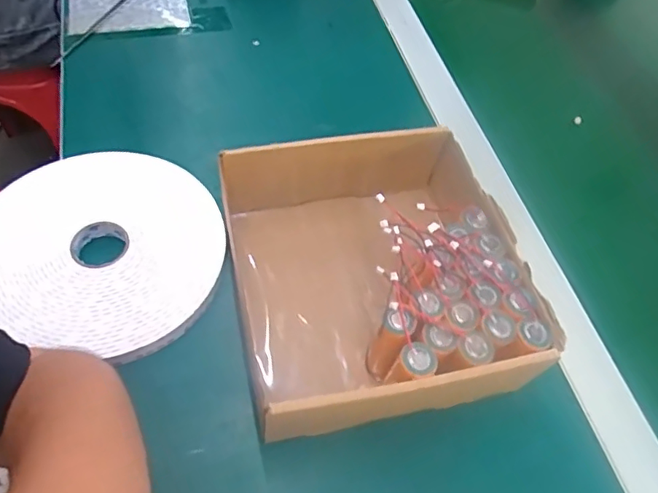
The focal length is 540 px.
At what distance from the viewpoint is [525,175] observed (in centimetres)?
85.4

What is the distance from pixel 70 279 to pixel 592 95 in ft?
2.461

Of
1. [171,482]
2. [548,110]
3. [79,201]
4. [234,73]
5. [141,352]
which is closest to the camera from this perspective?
[171,482]

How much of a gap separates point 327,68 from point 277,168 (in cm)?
23.1

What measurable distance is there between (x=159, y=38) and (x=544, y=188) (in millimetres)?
604

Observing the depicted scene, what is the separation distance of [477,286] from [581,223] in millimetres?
581

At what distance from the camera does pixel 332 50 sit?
60.0cm

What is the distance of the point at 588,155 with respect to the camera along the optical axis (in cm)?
82.4

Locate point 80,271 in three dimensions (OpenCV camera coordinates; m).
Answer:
(-0.182, 0.018, 0.390)

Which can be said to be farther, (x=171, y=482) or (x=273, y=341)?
(x=273, y=341)

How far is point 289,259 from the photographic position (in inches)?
16.66

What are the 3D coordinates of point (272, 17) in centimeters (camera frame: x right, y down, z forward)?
(-6.4, -25.5, 59.9)

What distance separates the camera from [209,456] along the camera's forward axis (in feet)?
1.131

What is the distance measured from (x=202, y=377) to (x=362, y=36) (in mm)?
415

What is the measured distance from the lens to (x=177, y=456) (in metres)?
0.342

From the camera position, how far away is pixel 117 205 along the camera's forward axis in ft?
1.376

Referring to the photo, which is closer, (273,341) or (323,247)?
(273,341)

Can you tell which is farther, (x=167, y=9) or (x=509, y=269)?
(x=167, y=9)

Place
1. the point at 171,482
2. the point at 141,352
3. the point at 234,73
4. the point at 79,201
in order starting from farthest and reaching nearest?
the point at 234,73
the point at 79,201
the point at 141,352
the point at 171,482

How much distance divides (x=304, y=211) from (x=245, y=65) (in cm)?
21.3

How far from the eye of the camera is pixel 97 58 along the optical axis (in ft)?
1.814

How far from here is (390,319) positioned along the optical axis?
1.089 ft

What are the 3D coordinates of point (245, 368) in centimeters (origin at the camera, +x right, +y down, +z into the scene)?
(-5.9, 8.6, 37.8)
